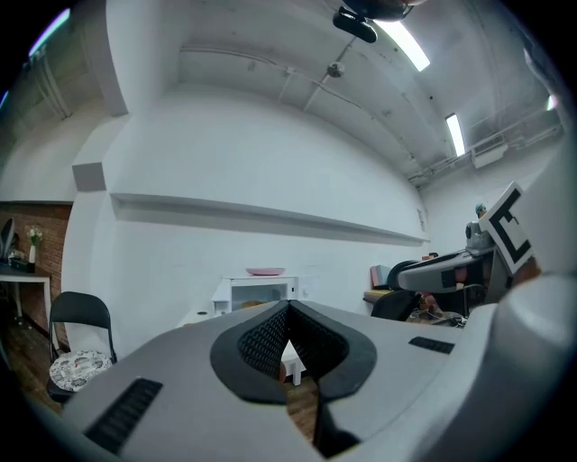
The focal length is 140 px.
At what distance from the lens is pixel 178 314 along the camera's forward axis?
2.302ft

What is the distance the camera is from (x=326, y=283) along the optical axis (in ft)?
4.056

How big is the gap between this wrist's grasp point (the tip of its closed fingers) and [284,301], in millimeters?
14

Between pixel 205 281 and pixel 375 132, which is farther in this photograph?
pixel 375 132

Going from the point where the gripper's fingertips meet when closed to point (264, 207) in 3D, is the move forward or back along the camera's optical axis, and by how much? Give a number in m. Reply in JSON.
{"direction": "forward", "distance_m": 0.875}

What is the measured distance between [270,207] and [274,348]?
95.4 centimetres

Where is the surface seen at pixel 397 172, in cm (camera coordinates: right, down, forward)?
(251.4, -135.9, 250.6)

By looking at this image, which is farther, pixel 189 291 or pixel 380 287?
pixel 380 287

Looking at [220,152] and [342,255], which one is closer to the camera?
[220,152]

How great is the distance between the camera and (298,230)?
123.7 cm

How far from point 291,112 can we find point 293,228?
60.87 inches

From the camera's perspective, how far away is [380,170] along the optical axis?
2056 mm

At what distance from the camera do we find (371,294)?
1.332m

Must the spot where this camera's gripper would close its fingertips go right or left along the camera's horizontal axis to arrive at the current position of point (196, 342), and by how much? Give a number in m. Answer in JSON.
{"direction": "left", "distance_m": 0.052}

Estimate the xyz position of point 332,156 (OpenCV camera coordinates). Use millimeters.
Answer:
(535, -914, 1492)

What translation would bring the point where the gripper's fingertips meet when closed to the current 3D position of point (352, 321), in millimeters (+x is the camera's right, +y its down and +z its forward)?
(31, 0, -42)

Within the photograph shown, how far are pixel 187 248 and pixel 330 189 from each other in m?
1.359

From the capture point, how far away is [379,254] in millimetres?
1699

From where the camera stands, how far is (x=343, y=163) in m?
1.553

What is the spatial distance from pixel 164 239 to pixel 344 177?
6.060 feet

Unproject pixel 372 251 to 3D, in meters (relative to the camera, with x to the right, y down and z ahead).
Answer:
(1.130, 0.265, 1.640)

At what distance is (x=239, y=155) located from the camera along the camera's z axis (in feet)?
3.230

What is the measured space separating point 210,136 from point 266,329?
4.485 feet

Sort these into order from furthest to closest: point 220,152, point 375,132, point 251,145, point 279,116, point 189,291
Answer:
point 375,132 > point 279,116 > point 251,145 > point 220,152 > point 189,291

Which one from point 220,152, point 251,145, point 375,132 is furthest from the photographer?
point 375,132

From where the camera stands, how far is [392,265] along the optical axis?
5.947 feet

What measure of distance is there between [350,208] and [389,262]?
120.2 cm
